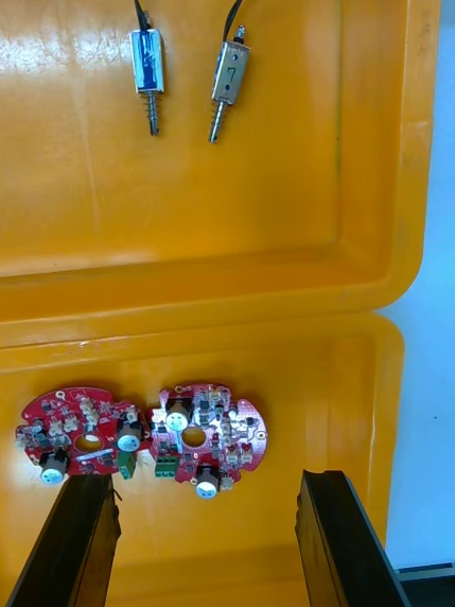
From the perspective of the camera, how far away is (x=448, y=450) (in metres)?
0.350

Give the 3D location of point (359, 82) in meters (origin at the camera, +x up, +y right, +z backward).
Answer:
(0.120, 0.071, -0.223)

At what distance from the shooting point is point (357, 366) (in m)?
0.262

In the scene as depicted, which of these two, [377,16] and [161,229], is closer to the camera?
[377,16]

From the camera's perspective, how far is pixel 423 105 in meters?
0.188

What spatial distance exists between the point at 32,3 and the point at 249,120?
0.132 m

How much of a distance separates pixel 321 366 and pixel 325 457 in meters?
0.085

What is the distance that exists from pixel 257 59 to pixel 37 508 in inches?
14.26

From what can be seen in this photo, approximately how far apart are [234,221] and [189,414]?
13.5cm

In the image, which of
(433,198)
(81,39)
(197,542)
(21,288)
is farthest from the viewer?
(197,542)

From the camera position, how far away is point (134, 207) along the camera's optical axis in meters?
0.255

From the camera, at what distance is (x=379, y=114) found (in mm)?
207

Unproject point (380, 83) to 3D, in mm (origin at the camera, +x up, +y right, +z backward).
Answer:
(108, 75, -202)

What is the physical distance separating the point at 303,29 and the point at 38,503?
15.07 inches

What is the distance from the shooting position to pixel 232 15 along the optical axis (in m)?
0.213

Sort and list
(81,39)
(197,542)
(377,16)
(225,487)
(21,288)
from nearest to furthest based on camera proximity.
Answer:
(377,16)
(81,39)
(21,288)
(225,487)
(197,542)

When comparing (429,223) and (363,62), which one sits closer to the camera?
(363,62)

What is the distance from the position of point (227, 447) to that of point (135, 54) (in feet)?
0.858

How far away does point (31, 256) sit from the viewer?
0.259 metres

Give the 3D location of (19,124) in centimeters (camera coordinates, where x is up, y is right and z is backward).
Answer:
(10.3, -12.0, -23.1)

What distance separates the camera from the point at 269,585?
1.255ft

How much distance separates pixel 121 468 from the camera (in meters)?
0.304
